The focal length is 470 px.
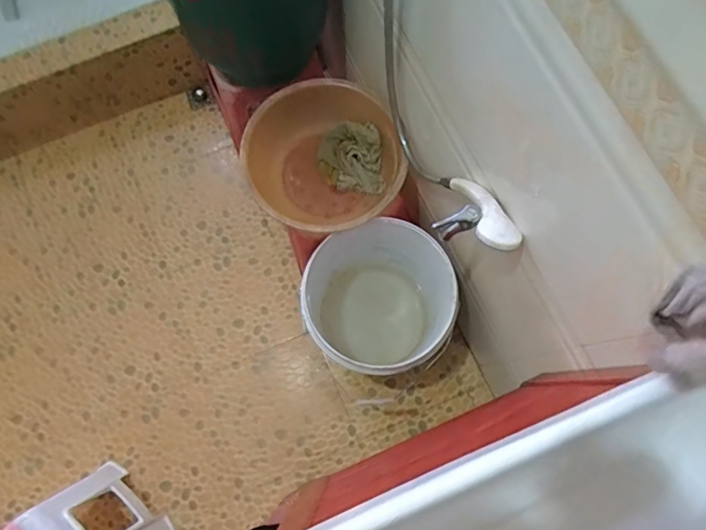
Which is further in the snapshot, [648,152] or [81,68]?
[81,68]

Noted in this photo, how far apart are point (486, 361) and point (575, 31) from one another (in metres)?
0.885

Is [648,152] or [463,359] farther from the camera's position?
[463,359]

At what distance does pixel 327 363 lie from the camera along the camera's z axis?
4.051 feet

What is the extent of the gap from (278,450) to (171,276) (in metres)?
0.537

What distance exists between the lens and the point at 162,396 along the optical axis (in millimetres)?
1211

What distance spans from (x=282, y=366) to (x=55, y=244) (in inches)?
28.75

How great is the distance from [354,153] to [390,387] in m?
0.592

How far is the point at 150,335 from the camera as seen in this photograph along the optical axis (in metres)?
1.274

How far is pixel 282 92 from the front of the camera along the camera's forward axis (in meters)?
0.981

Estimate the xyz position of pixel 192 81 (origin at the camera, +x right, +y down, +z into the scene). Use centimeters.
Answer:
(-49.2, -56.4, 145.2)

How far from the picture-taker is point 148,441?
1.186 meters

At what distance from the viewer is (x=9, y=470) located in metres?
1.184

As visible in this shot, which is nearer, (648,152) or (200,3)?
(648,152)

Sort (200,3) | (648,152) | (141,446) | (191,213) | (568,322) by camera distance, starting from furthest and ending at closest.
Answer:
1. (191,213)
2. (141,446)
3. (200,3)
4. (568,322)
5. (648,152)

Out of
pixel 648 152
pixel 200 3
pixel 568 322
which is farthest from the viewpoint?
pixel 200 3

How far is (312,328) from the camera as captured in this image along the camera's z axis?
3.017ft

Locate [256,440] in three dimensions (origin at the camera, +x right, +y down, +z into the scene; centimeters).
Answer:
(-24.1, 44.1, 118.8)

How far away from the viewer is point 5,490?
3.833 feet

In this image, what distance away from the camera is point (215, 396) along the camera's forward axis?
1.211 m

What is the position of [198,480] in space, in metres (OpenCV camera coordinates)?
(-0.377, 0.524, 1.152)

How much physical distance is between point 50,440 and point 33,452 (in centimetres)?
4.7

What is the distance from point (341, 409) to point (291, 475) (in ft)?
0.644
